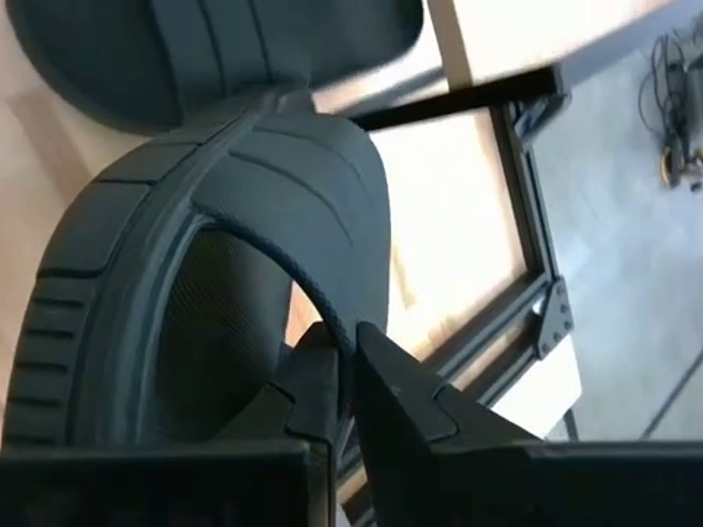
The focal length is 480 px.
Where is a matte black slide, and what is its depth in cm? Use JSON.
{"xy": [240, 207], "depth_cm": 10.4}
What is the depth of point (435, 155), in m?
0.379
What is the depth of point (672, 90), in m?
2.523
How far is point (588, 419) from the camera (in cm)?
243.2
